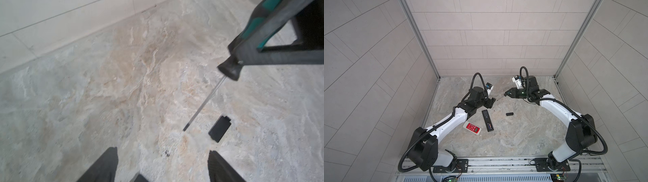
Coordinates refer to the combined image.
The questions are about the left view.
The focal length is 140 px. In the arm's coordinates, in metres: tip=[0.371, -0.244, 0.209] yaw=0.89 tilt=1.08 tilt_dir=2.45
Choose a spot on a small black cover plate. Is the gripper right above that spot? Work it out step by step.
Small black cover plate: at (220, 129)
Going straight down, the gripper lands at: (159, 170)
Offset right in the image ≈ 0.132 m
Offset up in the image ≈ 0.069 m
Image right, in the arm's axes = (cos(yaw), sin(yaw)) = (cos(0.89), sin(0.89)) = (0.629, 0.777)
Image up, in the arm's axes = (-sin(yaw), cos(yaw)) = (-0.777, 0.629)
Move = offset right * image right + offset up * image up = 0.132 * (0.629, 0.777) + 0.069 * (-0.777, 0.629) = (0.029, 0.146) m
Goal = tip + move = (0.371, -0.244) + (0.029, 0.146) = (0.400, -0.098) m
Length of the move = sqrt(0.029^2 + 0.146^2) = 0.149 m
Lined up (within 0.02 m)? 0.149 >= 0.02, so no
